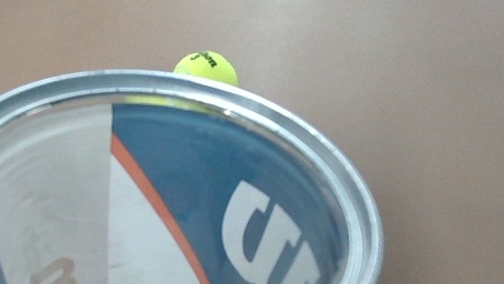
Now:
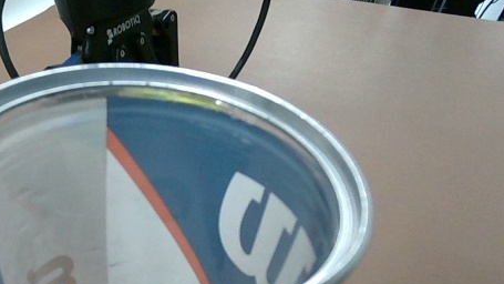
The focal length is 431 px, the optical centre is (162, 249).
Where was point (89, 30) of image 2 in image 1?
moved
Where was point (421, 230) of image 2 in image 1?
[456, 187]
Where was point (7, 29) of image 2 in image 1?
out of view
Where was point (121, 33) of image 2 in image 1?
moved
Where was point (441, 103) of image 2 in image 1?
[470, 39]
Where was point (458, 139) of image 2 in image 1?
[490, 79]
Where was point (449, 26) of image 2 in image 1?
out of view
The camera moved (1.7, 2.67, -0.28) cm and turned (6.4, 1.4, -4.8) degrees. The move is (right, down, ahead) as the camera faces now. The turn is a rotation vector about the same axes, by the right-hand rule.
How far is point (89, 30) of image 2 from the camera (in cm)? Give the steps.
Same point in image 1: it moved, so can't triangulate
Estimated depth ≈ 28.1 cm
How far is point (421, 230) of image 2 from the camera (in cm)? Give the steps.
Same point in image 1: (456, 187)
Lens distortion: small
With the camera's turn undone = (456, 187) rotated by (-6.4, -1.4, 4.8) degrees = (441, 260)
Shift in y = 260 - 230 = 30 px
Pixels from centre = 260 - 249 = 11 px
Depth = (focal length · move down - pixels from centre · move ahead) / shift = (431 · 2.67 - 11 · (-0.28)) / 30 = (1150.77 - (-3.08)) / 30 = 1153.85 / 30 = 38.5 cm
